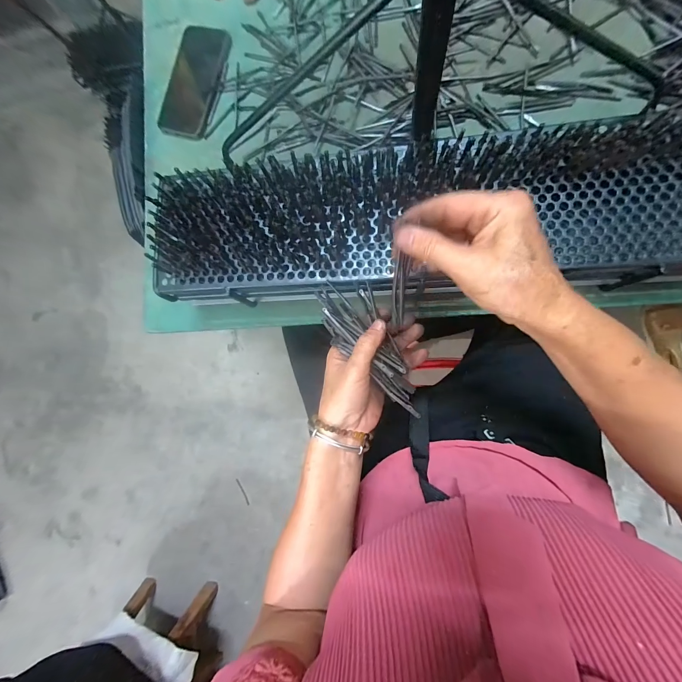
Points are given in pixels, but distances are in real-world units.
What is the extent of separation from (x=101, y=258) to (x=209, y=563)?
137.6cm

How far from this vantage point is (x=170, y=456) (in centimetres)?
114.0

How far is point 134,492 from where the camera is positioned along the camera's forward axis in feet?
3.924

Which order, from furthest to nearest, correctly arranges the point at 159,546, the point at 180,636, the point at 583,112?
the point at 159,546 > the point at 180,636 > the point at 583,112

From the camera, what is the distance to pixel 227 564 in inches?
42.41

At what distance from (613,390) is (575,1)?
1.634 ft

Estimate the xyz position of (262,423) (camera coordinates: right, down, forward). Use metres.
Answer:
(-0.283, 0.298, 1.075)

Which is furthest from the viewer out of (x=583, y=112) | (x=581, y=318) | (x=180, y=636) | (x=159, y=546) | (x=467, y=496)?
(x=159, y=546)

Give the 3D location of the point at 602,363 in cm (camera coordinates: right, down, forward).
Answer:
(17.6, 1.5, 19.9)

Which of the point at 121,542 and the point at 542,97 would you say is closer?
the point at 542,97

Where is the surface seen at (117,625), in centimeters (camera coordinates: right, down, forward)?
(-72.4, 92.4, 96.3)

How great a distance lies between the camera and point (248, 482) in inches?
42.61

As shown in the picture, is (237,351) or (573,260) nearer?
(573,260)

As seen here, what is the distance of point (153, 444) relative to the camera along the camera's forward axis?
1.167 meters

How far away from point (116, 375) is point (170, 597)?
864mm

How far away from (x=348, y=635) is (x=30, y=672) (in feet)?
4.013

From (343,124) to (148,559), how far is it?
5.081ft

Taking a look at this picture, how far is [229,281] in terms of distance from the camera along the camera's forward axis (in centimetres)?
33.2

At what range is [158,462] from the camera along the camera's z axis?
114.8 cm

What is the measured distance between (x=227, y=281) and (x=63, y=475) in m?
1.435

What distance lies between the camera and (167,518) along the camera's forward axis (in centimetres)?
112.0

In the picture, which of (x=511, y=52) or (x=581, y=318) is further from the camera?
(x=511, y=52)

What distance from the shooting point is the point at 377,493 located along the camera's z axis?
1.192 ft
